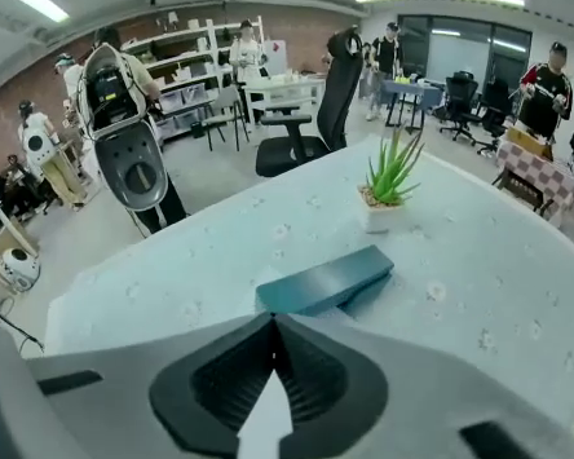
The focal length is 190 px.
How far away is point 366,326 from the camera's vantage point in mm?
168

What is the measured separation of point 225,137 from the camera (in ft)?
9.108

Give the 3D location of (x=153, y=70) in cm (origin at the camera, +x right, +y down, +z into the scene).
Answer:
(-222.8, -267.3, 222.9)

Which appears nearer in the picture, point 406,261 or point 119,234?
point 406,261

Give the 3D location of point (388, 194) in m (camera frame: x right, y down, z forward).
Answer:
(0.113, -0.038, 0.203)

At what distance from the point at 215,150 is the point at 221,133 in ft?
1.399

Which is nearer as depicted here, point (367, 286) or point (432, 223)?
point (367, 286)

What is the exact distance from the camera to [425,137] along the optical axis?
8.341ft

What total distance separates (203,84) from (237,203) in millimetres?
3774

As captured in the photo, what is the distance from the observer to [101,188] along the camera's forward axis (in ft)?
6.741

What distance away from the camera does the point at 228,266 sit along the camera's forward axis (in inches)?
8.84

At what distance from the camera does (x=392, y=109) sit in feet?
8.705

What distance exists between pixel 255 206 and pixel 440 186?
0.336 m

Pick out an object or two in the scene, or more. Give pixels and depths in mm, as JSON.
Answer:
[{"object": "stapler", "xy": [326, 281], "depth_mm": 149}]

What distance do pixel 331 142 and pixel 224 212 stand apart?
3.096 ft

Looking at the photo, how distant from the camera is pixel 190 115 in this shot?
2902 mm

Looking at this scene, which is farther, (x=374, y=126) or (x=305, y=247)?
(x=374, y=126)

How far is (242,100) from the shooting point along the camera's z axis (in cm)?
224.3
